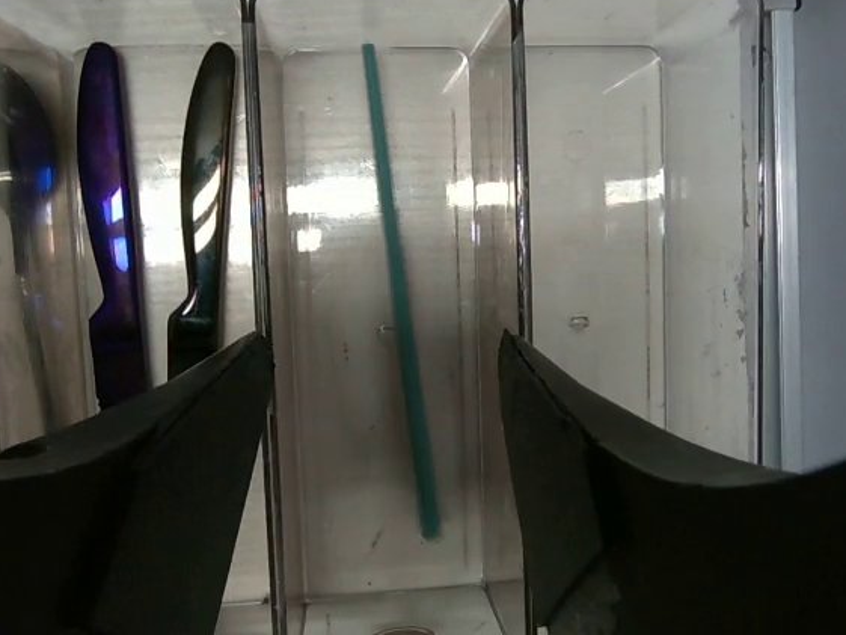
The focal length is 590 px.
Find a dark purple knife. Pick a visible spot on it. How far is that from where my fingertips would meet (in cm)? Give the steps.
Where the fingertips would meet: at (384, 347), depth: about 14.9 cm
Dark purple knife: at (107, 230), depth: about 21.8 cm
Ahead = object depth - fingertip depth = 21.8 - 14.9 = 6.9 cm
Right of the fingertips: about -10.5 cm
Down from the fingertips: about -3.6 cm
Distance = sqrt(ahead^2 + right^2 + down^2) = sqrt(6.9^2 + (-10.5)^2 + (-3.6)^2) = 13.1 cm
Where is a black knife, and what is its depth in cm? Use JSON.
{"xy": [205, 198], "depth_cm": 22.4}
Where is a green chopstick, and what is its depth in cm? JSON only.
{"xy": [401, 303], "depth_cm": 23.7}
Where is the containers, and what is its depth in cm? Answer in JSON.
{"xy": [507, 2], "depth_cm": 17.6}
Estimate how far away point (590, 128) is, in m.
0.239
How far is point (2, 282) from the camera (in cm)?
18.2
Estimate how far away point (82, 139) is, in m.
0.215
